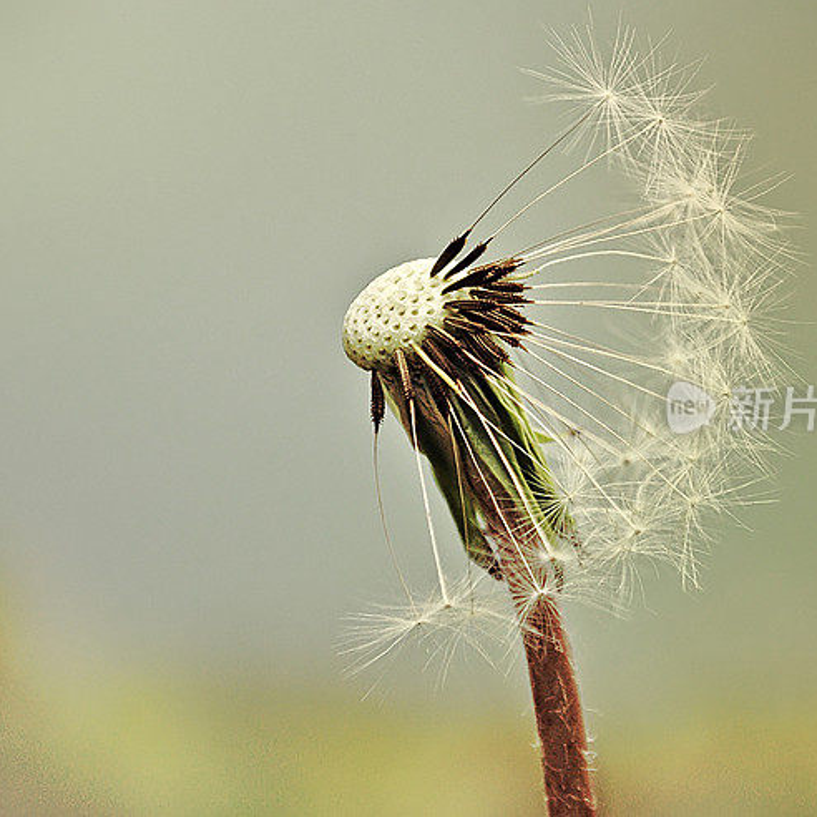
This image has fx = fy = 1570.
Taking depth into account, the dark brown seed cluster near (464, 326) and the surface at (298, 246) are 5.3 centimeters apart.
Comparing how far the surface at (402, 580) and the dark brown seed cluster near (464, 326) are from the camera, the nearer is the dark brown seed cluster near (464, 326).
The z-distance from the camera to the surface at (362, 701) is 15.0 centimeters.
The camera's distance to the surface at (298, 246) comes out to 15.7 centimeters.
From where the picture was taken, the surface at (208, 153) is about 15.8 centimeters away.
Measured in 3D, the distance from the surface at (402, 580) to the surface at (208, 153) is 4.7 centimeters.
